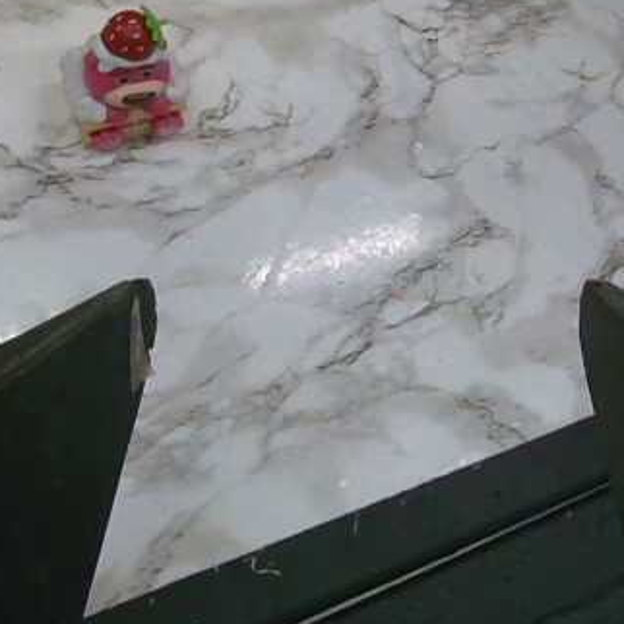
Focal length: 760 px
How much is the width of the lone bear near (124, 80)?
5 cm
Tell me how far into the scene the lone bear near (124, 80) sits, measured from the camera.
32 cm
